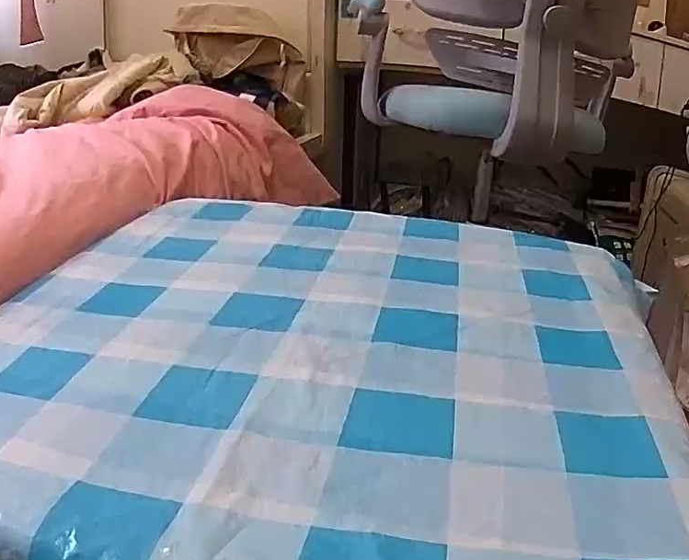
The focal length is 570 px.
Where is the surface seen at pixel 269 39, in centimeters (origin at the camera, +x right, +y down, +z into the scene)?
(-16.8, -58.1, 125.3)

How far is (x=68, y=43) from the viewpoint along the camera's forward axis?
147.3 cm

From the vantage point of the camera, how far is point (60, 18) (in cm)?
145.2

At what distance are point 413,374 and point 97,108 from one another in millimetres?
911

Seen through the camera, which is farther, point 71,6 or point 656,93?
point 71,6

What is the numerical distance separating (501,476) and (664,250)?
120.6cm

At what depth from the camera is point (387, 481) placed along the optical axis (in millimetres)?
241

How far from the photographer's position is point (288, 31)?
4.409 ft

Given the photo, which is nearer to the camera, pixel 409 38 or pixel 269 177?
pixel 269 177

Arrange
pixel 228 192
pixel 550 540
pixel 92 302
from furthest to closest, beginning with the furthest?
pixel 228 192 > pixel 92 302 > pixel 550 540

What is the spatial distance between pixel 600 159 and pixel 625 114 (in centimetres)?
28.0

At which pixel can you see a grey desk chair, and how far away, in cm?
(521, 14), 80.7 cm

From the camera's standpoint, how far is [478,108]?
2.802 feet

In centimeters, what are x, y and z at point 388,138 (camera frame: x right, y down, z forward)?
(15.4, -51.1, 197.7)

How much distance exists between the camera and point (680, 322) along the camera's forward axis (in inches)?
40.42

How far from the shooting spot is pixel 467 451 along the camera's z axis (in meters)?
0.264

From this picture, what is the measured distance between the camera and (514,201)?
1714mm

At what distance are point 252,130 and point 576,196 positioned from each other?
1.188 meters
